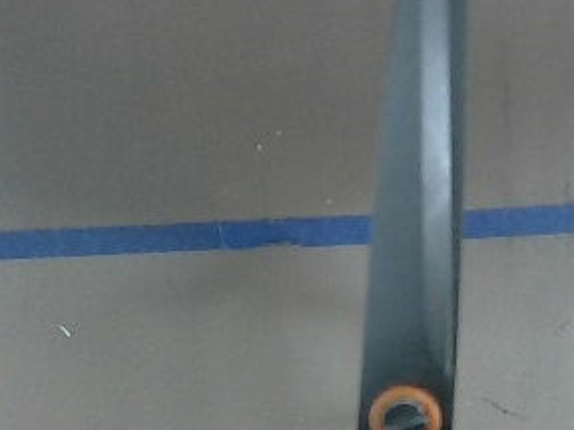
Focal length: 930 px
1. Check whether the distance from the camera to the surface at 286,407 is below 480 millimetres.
Yes
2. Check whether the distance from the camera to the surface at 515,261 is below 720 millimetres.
Yes
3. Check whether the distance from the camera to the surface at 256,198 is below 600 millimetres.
Yes
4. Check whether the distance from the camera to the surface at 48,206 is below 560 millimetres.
Yes
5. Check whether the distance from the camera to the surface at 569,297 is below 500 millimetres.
Yes
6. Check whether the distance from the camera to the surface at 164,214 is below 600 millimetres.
Yes
